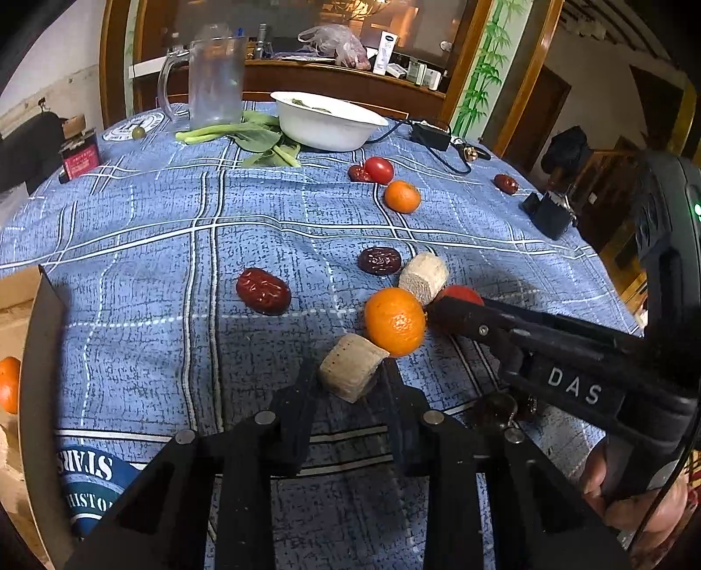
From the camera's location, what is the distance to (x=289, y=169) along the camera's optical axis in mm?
214

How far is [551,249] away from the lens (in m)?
0.266

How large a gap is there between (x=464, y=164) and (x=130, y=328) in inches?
19.88

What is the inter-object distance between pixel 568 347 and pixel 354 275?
0.424 ft

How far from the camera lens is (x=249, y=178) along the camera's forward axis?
200 millimetres

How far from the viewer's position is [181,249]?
0.154 m

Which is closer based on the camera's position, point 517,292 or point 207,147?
point 517,292

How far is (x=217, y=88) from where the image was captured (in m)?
0.240

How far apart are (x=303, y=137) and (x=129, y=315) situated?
25.3cm

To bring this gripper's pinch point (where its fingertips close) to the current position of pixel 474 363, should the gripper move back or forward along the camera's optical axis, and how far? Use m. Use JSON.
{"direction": "forward", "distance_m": 0.021}

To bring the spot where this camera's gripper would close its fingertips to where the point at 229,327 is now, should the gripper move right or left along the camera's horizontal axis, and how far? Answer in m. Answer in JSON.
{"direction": "left", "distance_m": 0.063}

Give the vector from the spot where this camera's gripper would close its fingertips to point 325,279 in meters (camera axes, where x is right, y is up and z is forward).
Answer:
(-0.014, 0.044, 0.032)

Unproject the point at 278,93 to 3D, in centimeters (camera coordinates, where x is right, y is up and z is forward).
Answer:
(-9.0, 25.6, 26.3)

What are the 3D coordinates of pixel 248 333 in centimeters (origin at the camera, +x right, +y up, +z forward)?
(-5.3, -2.0, 13.3)

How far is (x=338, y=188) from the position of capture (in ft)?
0.774

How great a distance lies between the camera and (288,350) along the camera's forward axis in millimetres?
133

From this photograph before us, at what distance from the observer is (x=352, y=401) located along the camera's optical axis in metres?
0.116

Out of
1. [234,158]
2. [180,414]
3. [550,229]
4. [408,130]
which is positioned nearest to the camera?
[180,414]

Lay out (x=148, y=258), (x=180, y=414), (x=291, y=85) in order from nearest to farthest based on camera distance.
(x=180, y=414), (x=148, y=258), (x=291, y=85)

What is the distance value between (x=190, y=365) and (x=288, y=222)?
12.6cm

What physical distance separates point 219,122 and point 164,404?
35.2 cm

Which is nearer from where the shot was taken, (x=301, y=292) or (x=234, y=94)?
(x=301, y=292)

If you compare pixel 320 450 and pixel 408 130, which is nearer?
pixel 320 450

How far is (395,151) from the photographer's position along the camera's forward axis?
34.2 centimetres

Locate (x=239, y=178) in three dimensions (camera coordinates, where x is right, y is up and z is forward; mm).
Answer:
(-91, 97, 196)

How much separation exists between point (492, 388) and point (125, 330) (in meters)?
0.219

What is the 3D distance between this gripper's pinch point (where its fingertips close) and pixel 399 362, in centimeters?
3.0
